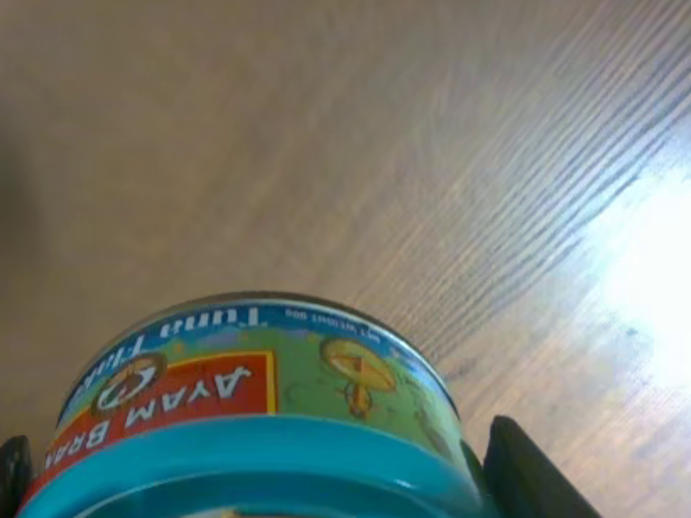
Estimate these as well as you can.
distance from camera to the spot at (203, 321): 81 mm
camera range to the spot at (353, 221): 263 mm
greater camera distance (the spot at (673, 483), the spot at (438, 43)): the spot at (673, 483)
